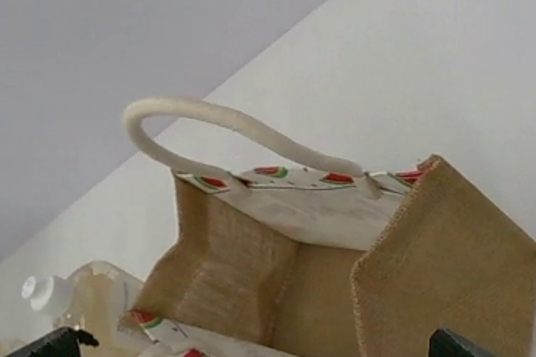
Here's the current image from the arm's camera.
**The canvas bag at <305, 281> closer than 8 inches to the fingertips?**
no

